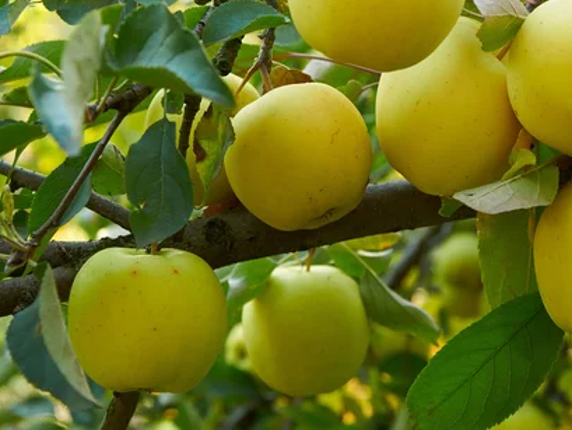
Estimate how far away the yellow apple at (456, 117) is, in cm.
112.6
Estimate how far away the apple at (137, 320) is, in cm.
111.6
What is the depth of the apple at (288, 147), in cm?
114.2
